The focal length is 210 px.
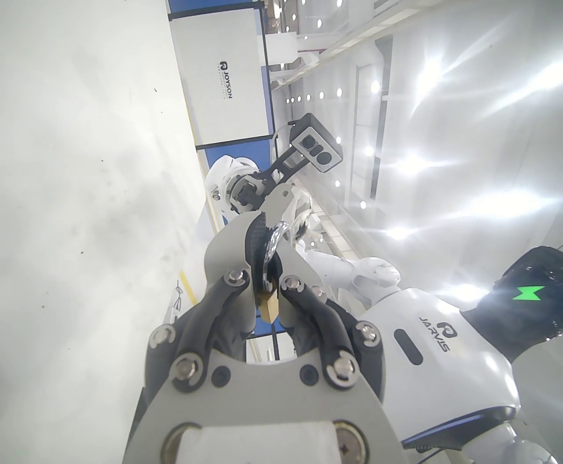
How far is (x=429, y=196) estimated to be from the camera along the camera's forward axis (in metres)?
3.922

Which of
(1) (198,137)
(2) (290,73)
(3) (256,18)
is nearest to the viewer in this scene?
(3) (256,18)

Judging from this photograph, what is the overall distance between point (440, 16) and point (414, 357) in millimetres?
5028

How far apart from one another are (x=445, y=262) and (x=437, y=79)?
327.5 centimetres

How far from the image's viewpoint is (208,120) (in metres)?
2.836

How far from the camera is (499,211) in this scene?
2967mm

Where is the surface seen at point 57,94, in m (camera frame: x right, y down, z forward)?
(-0.187, -0.119, 0.163)

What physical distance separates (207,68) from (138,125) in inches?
116.40

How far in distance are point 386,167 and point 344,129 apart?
5.690ft

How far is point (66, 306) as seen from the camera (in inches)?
5.97

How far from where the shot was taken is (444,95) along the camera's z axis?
3241mm

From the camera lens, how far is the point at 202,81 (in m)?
2.591

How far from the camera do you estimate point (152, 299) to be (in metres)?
0.283

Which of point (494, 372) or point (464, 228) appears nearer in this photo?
point (494, 372)

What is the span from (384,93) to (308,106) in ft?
9.410

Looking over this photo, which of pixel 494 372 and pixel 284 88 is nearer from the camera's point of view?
pixel 494 372

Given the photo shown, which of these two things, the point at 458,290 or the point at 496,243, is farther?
the point at 458,290

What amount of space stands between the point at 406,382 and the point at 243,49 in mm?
3267

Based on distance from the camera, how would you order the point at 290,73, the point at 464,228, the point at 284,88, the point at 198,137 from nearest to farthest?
the point at 198,137, the point at 464,228, the point at 290,73, the point at 284,88

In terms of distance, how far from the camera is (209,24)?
2.282 metres

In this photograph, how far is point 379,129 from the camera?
461.5cm

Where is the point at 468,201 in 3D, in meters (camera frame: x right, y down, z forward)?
(3.252, -0.502, 3.342)

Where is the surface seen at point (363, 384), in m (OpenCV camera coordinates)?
(0.030, 0.051, 0.068)
